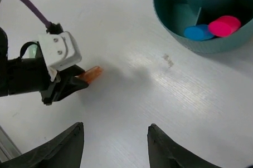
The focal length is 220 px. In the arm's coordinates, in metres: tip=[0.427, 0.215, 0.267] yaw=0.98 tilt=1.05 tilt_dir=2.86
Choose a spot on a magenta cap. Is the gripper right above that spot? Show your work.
Magenta cap: pixel (224, 25)
Going straight down, the gripper lands at: (189, 125)
Error right in the picture ≈ 0.066 m
Error up in the picture ≈ 0.112 m
Picture right, in the arm's axes = (cos(yaw), sin(yaw)) = (cos(0.98), sin(0.98)) = (0.557, 0.830)
Picture up, in the arm's axes = (-sin(yaw), cos(yaw)) = (-0.830, 0.557)
Move = error right · picture right + error up · picture up = 0.066 · (0.557, 0.830) + 0.112 · (-0.830, 0.557) = (-0.056, 0.117) m
Target = tip + move = (0.427, 0.215) + (-0.056, 0.117) = (0.371, 0.332) m
Length of the move = √((-0.056)² + 0.117²) = 0.130 m
Lined up (within 0.02 m)? 0.130 ≥ 0.02, so no
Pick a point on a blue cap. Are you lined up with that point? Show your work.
Blue cap: pixel (198, 33)
Going straight down, the gripper lands at: (189, 125)
Error right in the picture ≈ 0.038 m
Error up in the picture ≈ 0.105 m
Picture right, in the arm's axes = (cos(yaw), sin(yaw)) = (cos(0.98), sin(0.98)) = (0.557, 0.830)
Picture up, in the arm's axes = (-sin(yaw), cos(yaw)) = (-0.830, 0.557)
Move = error right · picture right + error up · picture up = 0.038 · (0.557, 0.830) + 0.105 · (-0.830, 0.557) = (-0.066, 0.090) m
Target = tip + move = (0.427, 0.215) + (-0.066, 0.090) = (0.361, 0.305) m
Length of the move = √((-0.066)² + 0.090²) = 0.112 m
Lined up (within 0.02 m)? 0.112 ≥ 0.02, so no
